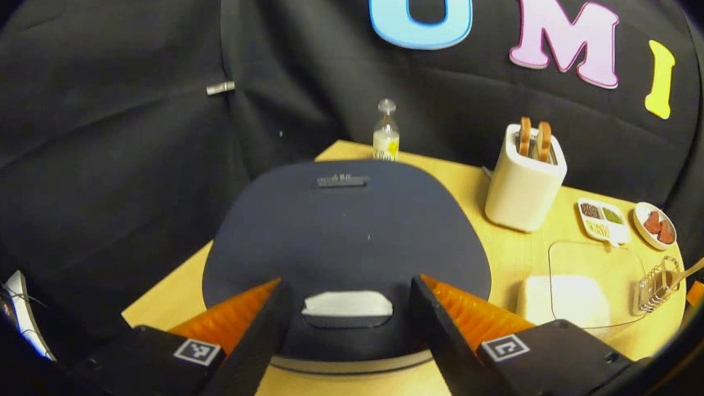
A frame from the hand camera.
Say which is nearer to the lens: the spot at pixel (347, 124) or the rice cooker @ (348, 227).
The rice cooker @ (348, 227)
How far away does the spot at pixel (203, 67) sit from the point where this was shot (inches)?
Approx. 25.4 inches
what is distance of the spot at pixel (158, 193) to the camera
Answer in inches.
Approx. 25.5 inches
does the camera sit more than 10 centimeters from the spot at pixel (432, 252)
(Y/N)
Y
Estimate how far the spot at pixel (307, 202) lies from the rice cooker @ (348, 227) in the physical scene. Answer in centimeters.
Approx. 4.8 centimeters
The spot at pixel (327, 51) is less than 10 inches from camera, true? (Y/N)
N
